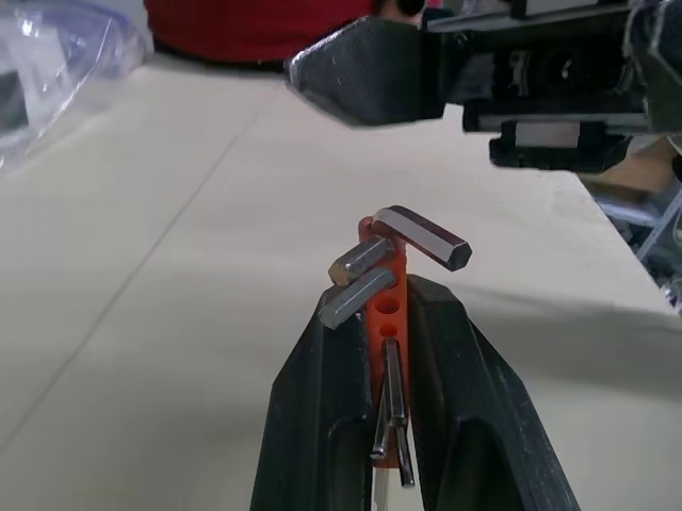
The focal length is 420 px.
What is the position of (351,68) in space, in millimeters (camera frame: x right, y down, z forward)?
(2, -43, 94)

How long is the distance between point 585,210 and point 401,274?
1.392 ft

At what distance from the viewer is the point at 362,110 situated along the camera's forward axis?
10.1 centimetres

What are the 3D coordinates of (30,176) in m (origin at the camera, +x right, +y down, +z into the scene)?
(-0.247, -0.065, 0.328)

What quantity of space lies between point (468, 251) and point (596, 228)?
395 mm

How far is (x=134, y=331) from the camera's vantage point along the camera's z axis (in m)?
0.229

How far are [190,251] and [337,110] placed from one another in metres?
0.220

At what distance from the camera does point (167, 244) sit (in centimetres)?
28.9

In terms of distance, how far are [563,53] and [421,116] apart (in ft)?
0.132

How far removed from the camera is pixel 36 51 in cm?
36.5

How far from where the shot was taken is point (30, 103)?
352mm

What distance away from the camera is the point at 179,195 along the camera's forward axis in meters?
0.339

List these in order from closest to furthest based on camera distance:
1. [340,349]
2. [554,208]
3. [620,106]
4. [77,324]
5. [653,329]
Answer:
[340,349] < [620,106] < [77,324] < [653,329] < [554,208]

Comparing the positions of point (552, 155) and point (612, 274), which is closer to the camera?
point (552, 155)

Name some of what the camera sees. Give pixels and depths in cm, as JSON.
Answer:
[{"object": "holder", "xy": [387, 308], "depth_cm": 8.0}, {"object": "silvery hex key", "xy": [420, 234], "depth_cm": 7.8}]

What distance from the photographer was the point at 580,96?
0.109 meters

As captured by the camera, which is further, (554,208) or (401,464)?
(554,208)

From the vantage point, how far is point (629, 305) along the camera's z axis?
0.312 metres
